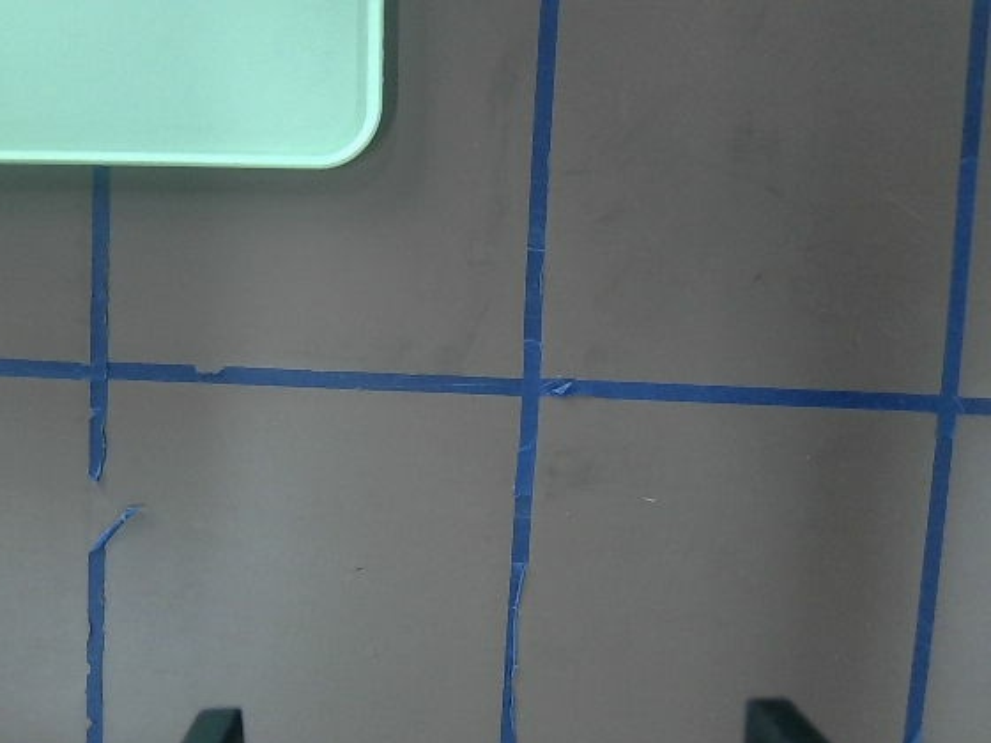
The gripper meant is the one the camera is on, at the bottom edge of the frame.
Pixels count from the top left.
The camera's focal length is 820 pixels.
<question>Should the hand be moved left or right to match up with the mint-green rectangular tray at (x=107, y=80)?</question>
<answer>Left.</answer>
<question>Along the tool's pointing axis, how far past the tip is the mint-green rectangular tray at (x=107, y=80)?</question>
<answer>308 millimetres.</answer>
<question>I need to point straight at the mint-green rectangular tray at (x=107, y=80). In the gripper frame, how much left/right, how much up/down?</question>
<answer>190 millimetres to the left, then 216 millimetres up.</answer>
